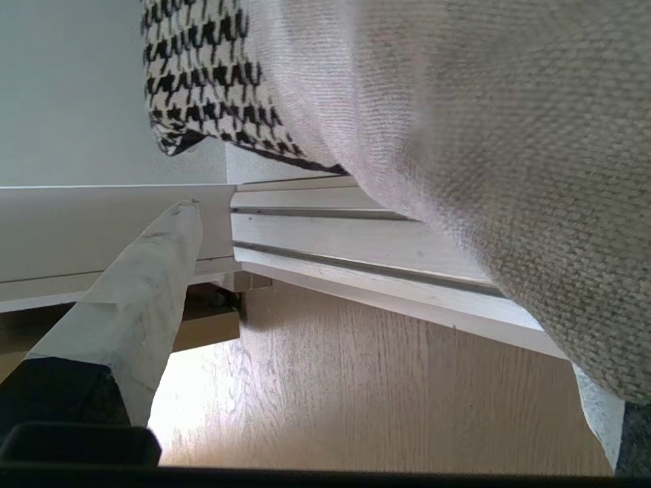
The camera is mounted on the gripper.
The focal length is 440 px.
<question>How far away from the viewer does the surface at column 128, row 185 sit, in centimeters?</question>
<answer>The depth of the surface at column 128, row 185 is 45.3 cm.</answer>
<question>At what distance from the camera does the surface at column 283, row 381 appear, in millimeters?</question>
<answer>From where the picture was taken, the surface at column 283, row 381 is about 609 mm away.</answer>
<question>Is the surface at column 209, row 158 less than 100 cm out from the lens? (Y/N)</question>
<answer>Y</answer>
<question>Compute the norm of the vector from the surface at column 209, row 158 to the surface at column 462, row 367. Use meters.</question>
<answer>The Euclidean distance from the surface at column 209, row 158 to the surface at column 462, row 367 measures 0.342 m.</answer>
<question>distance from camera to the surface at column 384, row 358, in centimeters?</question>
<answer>In this image, the depth of the surface at column 384, row 358 is roughly 43.6 cm.</answer>
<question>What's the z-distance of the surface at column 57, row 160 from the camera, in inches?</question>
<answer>In this image, the depth of the surface at column 57, row 160 is roughly 16.1 in.</answer>
